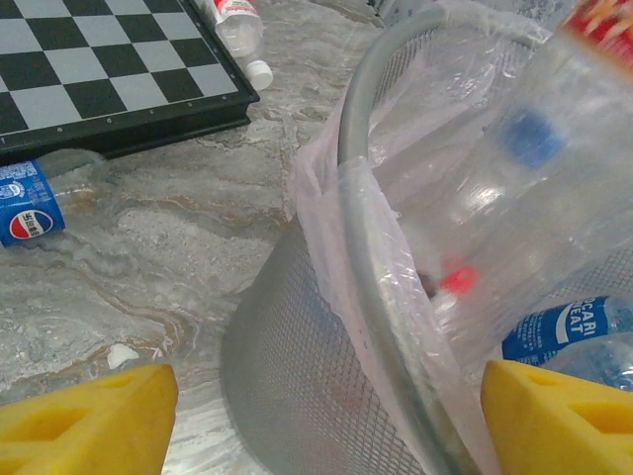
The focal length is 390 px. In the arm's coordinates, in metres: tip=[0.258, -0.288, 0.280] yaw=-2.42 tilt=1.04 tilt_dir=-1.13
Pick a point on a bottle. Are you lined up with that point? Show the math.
Bottle: at (55, 183)
Spot straight below the gripper: (182, 438)
Error right in the image ≈ -0.129 m
Error up in the image ≈ 0.165 m
Image right, in the arm's axes = (cos(yaw), sin(yaw)) = (cos(-2.42), sin(-2.42)) = (-0.751, -0.661)
Image up, in the arm's axes = (-sin(yaw), cos(yaw)) = (0.661, -0.751)
Move = error right * image right + error up * image up = -0.129 * (-0.751, -0.661) + 0.165 * (0.661, -0.751) = (0.206, -0.039) m
Goal = tip + move = (0.258, -0.288) + (0.206, -0.039) = (0.464, -0.327) m
Distance to move = sqrt(0.206^2 + (-0.039)^2) = 0.210 m
Lined up (within 0.02 m)? 0.210 >= 0.02, so no
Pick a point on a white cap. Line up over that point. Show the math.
White cap: at (258, 71)
Spot straight below the gripper: (182, 438)
Error right in the image ≈ 0.011 m
Error up in the image ≈ 0.376 m
Image right, in the arm's axes = (cos(yaw), sin(yaw)) = (cos(-2.42), sin(-2.42)) = (-0.751, -0.661)
Image up, in the arm's axes = (-sin(yaw), cos(yaw)) = (0.661, -0.751)
Move = error right * image right + error up * image up = 0.011 * (-0.751, -0.661) + 0.376 * (0.661, -0.751) = (0.240, -0.290) m
Goal = tip + move = (0.258, -0.288) + (0.240, -0.290) = (0.498, -0.578) m
Distance to move = sqrt(0.240^2 + (-0.290)^2) = 0.376 m
Lined up before moving (within 0.02 m)? 0.376 >= 0.02, so no
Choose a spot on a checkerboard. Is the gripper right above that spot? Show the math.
Checkerboard: at (106, 76)
Spot straight below the gripper: (182, 438)
Error right in the image ≈ -0.129 m
Error up in the image ≈ 0.297 m
Image right, in the arm's axes = (cos(yaw), sin(yaw)) = (cos(-2.42), sin(-2.42)) = (-0.751, -0.661)
Image up, in the arm's axes = (-sin(yaw), cos(yaw)) = (0.661, -0.751)
Move = error right * image right + error up * image up = -0.129 * (-0.751, -0.661) + 0.297 * (0.661, -0.751) = (0.293, -0.138) m
Goal = tip + move = (0.258, -0.288) + (0.293, -0.138) = (0.551, -0.426) m
Distance to move = sqrt(0.293^2 + (-0.138)^2) = 0.324 m
Lined up (within 0.02 m)? 0.324 >= 0.02, so no
